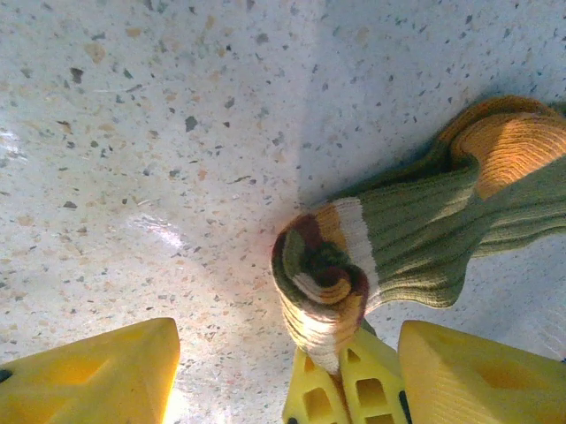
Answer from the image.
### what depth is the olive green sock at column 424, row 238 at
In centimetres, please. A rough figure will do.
16

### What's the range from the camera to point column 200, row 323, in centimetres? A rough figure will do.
15

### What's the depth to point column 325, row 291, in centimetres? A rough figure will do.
11

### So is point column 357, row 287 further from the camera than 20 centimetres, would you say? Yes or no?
No

